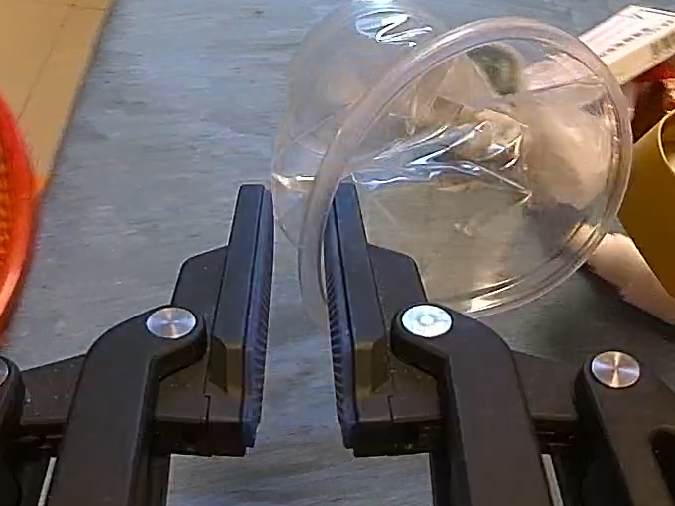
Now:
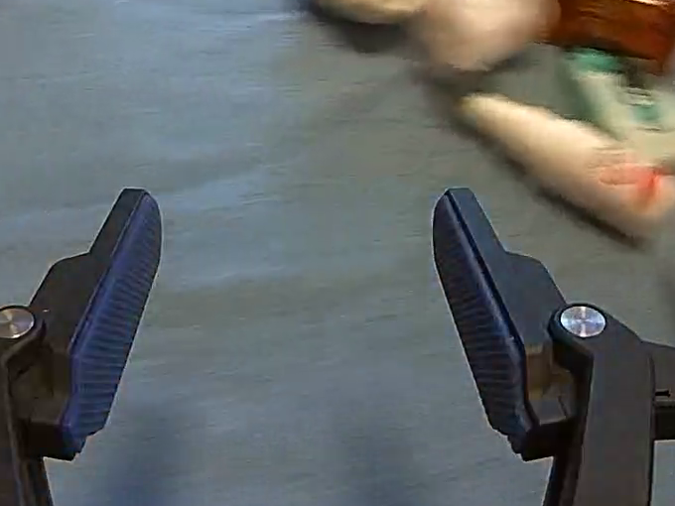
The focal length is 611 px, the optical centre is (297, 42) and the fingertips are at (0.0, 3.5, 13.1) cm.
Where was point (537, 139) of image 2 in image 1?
[628, 262]
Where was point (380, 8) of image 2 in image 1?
[480, 143]
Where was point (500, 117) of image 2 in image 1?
[600, 244]
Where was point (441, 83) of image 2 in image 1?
[548, 218]
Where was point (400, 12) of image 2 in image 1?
[502, 148]
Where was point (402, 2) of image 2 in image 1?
[502, 138]
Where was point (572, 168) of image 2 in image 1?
[659, 287]
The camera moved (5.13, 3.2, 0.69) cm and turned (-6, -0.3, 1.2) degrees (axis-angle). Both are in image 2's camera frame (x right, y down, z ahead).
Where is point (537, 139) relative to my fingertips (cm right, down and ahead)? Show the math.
In image 1: (628, 262)
Lens distortion: too large to triangulate
Depth ≈ 23.2 cm
Right of the camera ≈ 9.7 cm
Down from the camera ≈ 3.9 cm
From the fingertips = (right, down, depth) - fingertips = (9.7, 3.9, 23.2) - (0.0, 3.5, 13.1) = (9.7, 0.4, 10.1) cm
Would the fingertips close on that exact spot? no
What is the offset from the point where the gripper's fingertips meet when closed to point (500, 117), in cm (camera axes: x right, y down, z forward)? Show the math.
In image 1: (600, 244)
Lens distortion: too large to triangulate
Depth ≈ 24.1 cm
Right of the camera ≈ 8.4 cm
Down from the camera ≈ 3.1 cm
From the fingertips = (right, down, depth) - fingertips = (8.4, 3.1, 24.1) - (0.0, 3.5, 13.1) = (8.4, -0.4, 11.0) cm
Would the fingertips close on that exact spot? no
